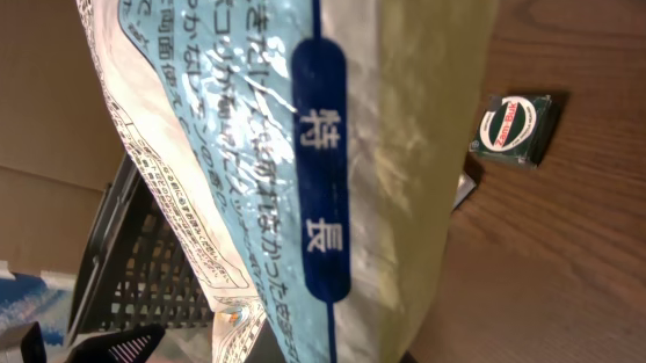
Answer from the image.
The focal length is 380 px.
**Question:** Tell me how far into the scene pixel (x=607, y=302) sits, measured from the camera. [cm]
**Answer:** 27.8

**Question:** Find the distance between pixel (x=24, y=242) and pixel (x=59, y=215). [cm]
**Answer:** 8.8

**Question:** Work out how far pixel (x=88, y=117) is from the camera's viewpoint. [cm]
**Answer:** 77.7

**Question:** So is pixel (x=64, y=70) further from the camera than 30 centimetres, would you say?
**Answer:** Yes

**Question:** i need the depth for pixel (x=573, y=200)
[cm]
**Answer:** 31.4

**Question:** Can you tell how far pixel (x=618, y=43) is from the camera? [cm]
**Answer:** 32.1

